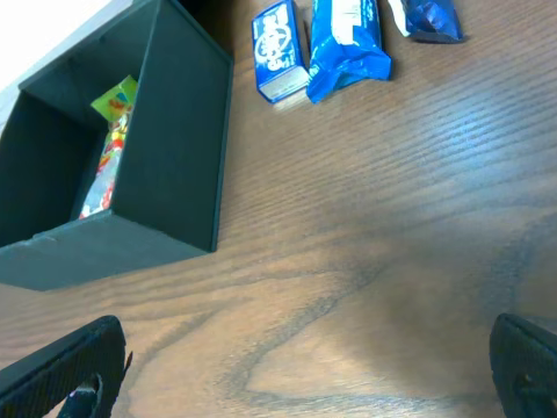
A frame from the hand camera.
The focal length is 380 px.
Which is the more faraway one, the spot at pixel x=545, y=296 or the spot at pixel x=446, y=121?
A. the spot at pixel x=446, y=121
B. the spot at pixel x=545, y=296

A

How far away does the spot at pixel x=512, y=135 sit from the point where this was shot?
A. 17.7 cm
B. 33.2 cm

A

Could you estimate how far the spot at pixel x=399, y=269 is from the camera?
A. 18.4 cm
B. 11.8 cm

A

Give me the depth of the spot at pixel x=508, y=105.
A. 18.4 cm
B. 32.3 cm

A

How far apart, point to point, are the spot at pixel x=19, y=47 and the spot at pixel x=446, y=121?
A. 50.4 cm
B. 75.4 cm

B

